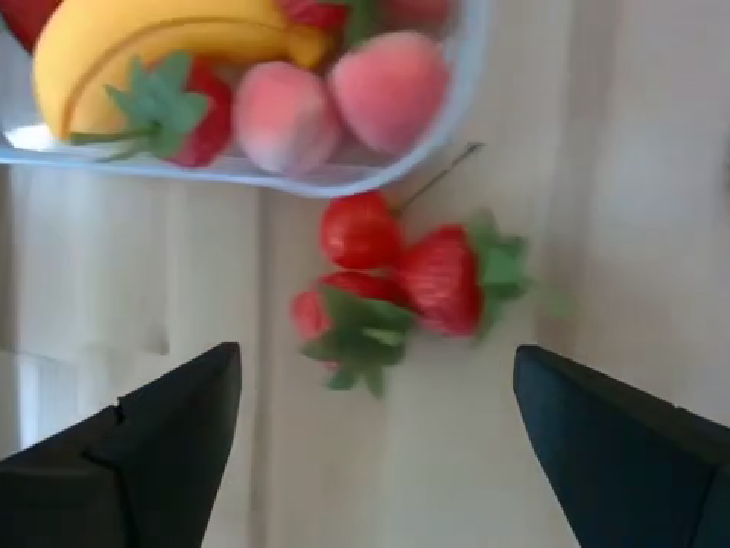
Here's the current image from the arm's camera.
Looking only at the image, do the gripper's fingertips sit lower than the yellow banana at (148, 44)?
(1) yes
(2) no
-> (1) yes
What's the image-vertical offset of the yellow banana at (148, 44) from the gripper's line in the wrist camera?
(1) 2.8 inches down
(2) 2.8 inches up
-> (2) 2.8 inches up
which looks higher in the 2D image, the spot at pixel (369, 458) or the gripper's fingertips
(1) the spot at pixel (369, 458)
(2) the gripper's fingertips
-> (2) the gripper's fingertips
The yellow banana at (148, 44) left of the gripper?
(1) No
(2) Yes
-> (2) Yes
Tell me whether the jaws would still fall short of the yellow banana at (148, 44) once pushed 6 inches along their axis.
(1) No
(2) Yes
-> (1) No
